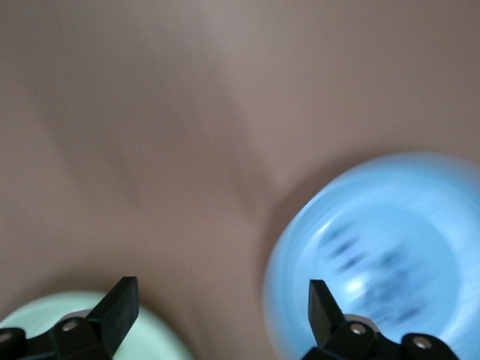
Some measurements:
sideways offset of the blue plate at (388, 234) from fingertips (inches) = 5 to the right
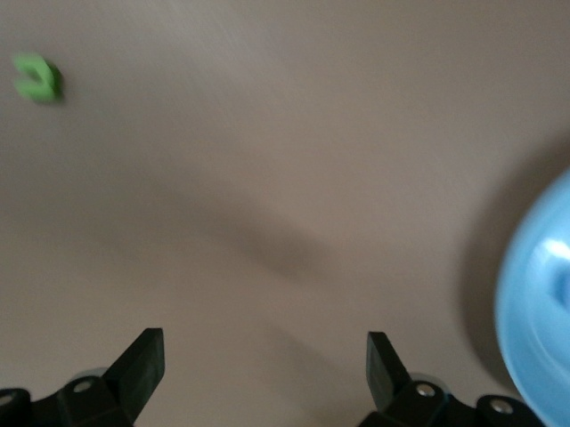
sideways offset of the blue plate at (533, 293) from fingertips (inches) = 6 to the right
